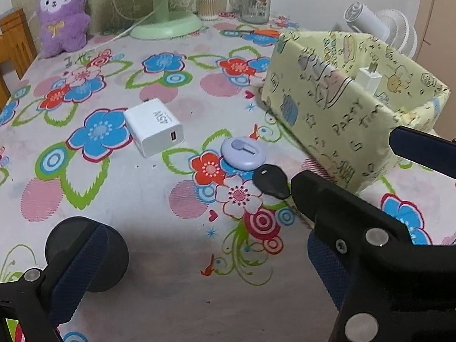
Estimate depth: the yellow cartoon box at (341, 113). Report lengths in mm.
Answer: 171 mm
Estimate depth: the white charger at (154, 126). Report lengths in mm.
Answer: 231 mm
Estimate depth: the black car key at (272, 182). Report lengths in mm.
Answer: 208 mm
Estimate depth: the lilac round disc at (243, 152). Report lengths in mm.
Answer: 228 mm
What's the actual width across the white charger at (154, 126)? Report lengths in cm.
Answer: 4.7 cm
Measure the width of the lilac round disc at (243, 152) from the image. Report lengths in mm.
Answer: 45 mm
